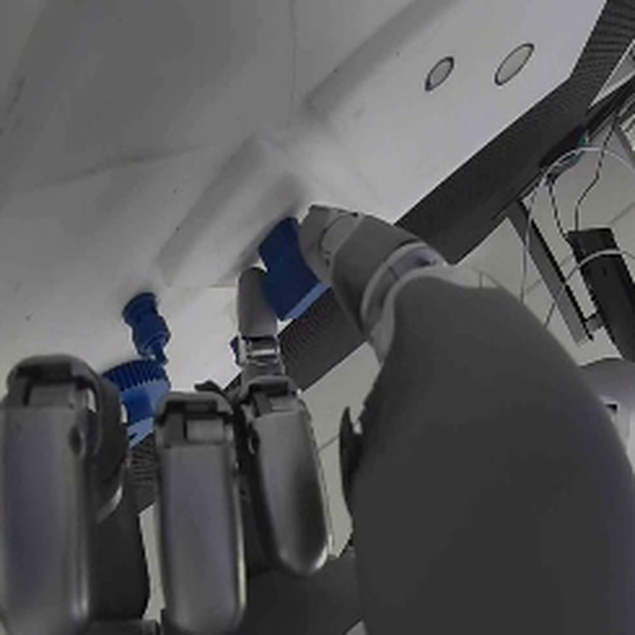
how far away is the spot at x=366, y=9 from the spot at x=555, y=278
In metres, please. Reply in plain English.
The spot at x=555, y=278 and the spot at x=366, y=9 are 0.883 metres apart.

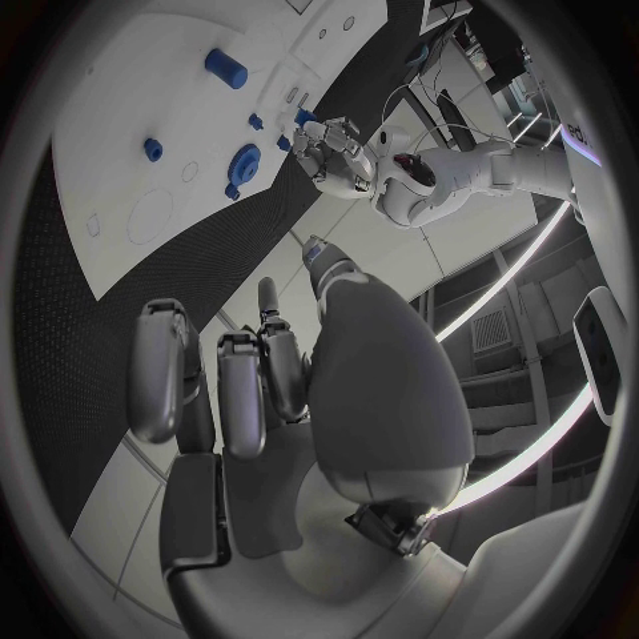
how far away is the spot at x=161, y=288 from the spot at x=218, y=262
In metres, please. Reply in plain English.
The spot at x=218, y=262 and the spot at x=161, y=288 are 0.225 metres apart.

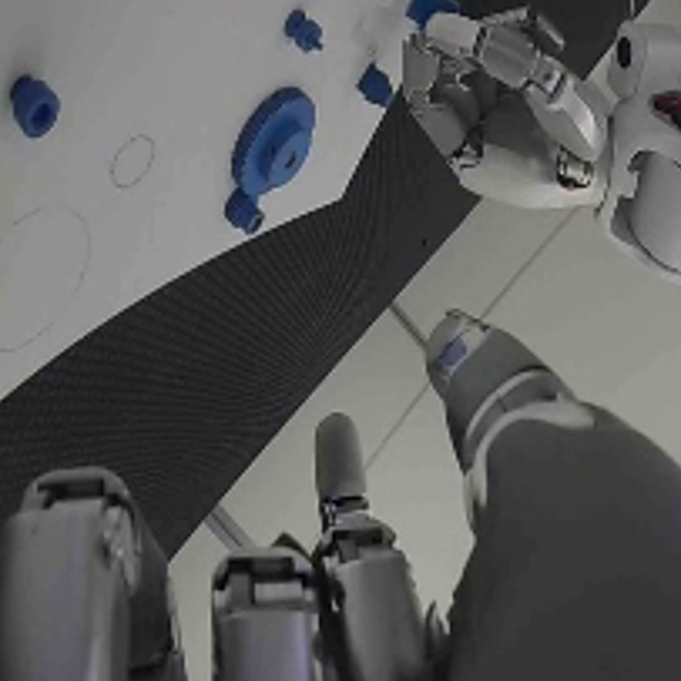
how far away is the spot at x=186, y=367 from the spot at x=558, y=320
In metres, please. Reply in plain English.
The spot at x=558, y=320 and the spot at x=186, y=367 are 1.374 metres apart.

